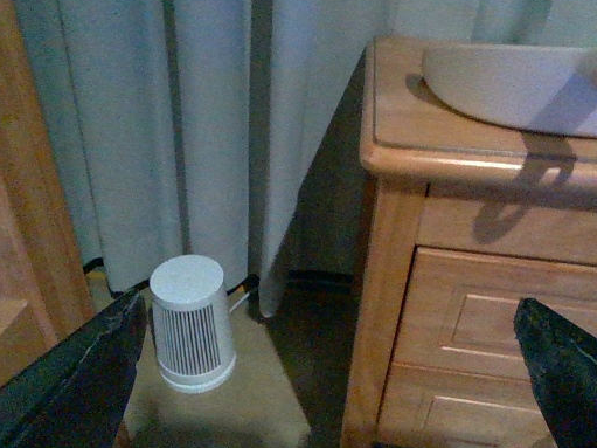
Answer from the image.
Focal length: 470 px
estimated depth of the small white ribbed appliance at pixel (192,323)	28.6 in
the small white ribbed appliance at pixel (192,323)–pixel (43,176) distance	15.8 in
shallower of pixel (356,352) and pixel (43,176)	Pixel (43,176)
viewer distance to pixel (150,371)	31.9 in
